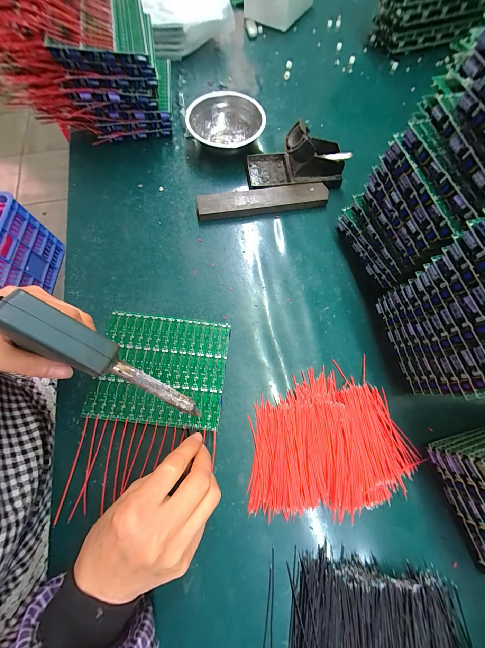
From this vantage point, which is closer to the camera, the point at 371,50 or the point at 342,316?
the point at 342,316

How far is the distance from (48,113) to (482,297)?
23.94 inches

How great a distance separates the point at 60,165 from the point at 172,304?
56.53 inches

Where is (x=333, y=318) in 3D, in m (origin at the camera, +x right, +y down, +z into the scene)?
(0.125, -0.008, 0.319)

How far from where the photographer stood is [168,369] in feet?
0.907

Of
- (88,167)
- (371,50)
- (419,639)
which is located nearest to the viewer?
(419,639)

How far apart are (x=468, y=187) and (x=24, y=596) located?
0.586m

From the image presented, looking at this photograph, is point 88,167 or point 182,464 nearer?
point 182,464

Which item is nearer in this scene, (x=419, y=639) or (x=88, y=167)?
(x=419, y=639)

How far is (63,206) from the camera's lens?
1.132 metres

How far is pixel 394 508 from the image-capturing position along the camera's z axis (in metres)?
0.249

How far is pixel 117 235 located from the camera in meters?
0.343

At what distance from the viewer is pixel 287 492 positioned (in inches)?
9.61

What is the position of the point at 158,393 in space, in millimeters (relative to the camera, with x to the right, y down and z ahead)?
(-75, 62, 211)

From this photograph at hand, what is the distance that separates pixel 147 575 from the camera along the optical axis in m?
0.170

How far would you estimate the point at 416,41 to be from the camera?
19.38 inches

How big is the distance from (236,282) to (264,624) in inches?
14.05

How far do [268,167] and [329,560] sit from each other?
0.524 meters

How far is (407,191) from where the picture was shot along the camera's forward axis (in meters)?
0.245

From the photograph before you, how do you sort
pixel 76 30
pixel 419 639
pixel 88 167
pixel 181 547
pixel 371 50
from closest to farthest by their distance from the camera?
pixel 181 547, pixel 419 639, pixel 76 30, pixel 88 167, pixel 371 50

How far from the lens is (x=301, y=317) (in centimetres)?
31.7

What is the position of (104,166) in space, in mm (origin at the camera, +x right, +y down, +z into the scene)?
(-225, -256, 381)

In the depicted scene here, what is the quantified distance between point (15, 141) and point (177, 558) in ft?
6.378
